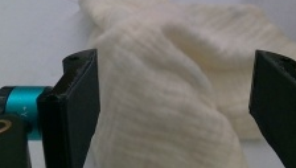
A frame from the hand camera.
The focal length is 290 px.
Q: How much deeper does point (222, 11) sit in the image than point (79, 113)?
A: 154 millimetres
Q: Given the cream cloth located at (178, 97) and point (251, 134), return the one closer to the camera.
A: the cream cloth located at (178, 97)
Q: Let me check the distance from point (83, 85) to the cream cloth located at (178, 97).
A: 99 millimetres
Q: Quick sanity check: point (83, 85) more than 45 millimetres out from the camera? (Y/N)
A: Y
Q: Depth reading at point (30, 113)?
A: 77 millimetres
